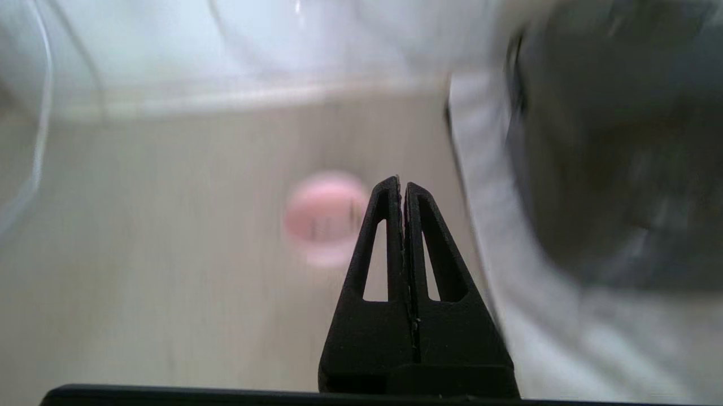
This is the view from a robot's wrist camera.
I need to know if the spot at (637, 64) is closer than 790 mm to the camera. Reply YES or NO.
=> YES
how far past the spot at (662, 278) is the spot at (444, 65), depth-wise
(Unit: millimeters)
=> 308 mm
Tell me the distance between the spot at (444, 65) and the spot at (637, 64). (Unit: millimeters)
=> 328 mm
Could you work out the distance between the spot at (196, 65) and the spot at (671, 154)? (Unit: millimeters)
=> 649 mm
